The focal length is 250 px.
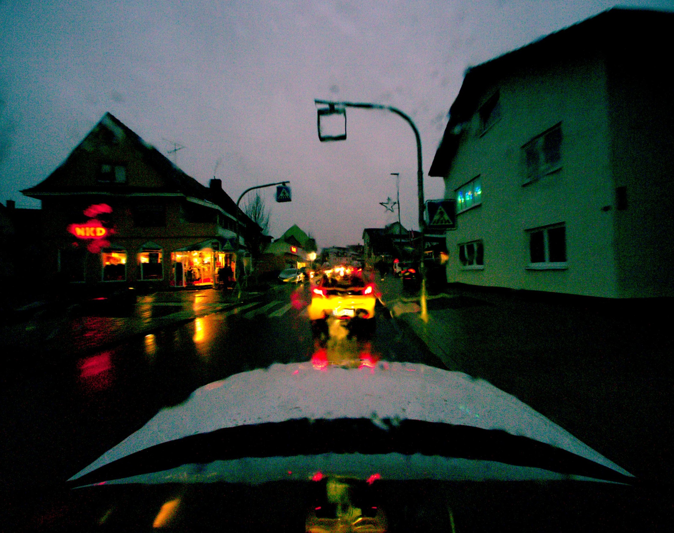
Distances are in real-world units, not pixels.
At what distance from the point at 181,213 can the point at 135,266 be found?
16.2 ft

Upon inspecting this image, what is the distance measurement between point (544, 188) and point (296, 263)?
122 ft

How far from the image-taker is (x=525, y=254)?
840cm

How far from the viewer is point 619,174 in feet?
19.1

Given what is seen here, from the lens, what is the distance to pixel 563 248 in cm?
727

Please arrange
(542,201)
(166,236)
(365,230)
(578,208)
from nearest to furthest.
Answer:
1. (578,208)
2. (542,201)
3. (166,236)
4. (365,230)

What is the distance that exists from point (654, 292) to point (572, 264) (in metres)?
1.53

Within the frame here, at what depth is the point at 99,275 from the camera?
723 inches

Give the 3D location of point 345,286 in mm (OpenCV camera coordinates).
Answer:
(93, 516, 6220)

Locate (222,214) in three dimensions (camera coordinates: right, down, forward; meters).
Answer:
(-9.91, -4.15, 20.97)

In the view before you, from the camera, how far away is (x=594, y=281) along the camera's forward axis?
20.4 feet

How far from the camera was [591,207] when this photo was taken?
623 centimetres

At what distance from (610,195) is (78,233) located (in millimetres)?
27721

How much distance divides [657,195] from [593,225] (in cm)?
135

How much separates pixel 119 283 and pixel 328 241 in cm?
1993

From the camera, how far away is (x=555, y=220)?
7232mm

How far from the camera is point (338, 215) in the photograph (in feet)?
20.2

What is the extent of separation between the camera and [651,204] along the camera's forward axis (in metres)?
5.83

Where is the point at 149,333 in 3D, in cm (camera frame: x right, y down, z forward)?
(-500, 176, 657)

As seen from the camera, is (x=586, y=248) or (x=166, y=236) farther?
(x=166, y=236)

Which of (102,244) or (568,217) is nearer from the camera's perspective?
(568,217)

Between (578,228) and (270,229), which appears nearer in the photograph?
(578,228)

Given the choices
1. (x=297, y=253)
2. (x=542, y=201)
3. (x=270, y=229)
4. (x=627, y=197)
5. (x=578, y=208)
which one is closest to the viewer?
(x=627, y=197)
